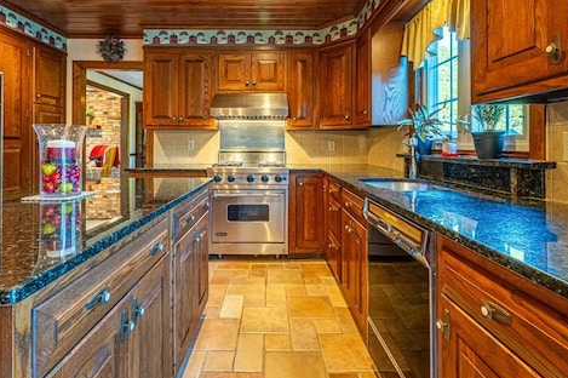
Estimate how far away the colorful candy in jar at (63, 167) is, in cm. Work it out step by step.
Opposite edges: (60, 139), (60, 194)
Actual size ≈ 21.6 cm
Apparent size = 194 - 139 = 55 px
Focal length ≈ 370 px
Distance from the camera = focal length × actual size / apparent size = 370 × 21.6 / 55 = 145.3 cm
